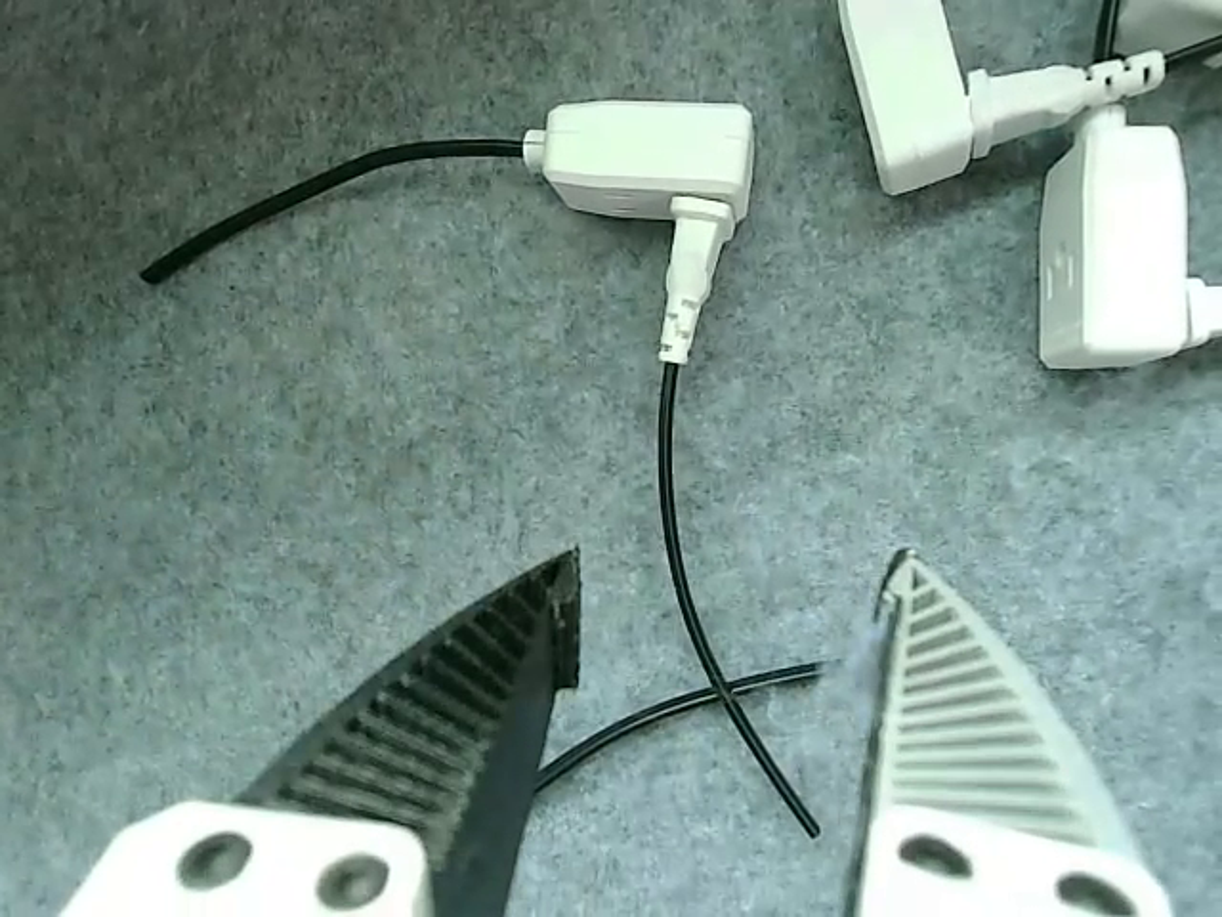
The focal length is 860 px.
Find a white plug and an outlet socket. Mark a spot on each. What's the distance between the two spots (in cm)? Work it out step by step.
White plug: pixel (692, 289), depth ~ 20.7 cm
Outlet socket: pixel (638, 157), depth ~ 20.1 cm
Gap across the image ~ 3.2 cm
Depth gap = 20.7 - 20.1 = 0.6 cm
Straight-line distance = sqrt(gap across the image**2 + depth gap**2) = sqrt(3.2**2 + 0.6**2) = 3.3 cm
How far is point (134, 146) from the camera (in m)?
0.26
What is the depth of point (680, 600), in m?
0.22
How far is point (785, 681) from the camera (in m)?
0.23
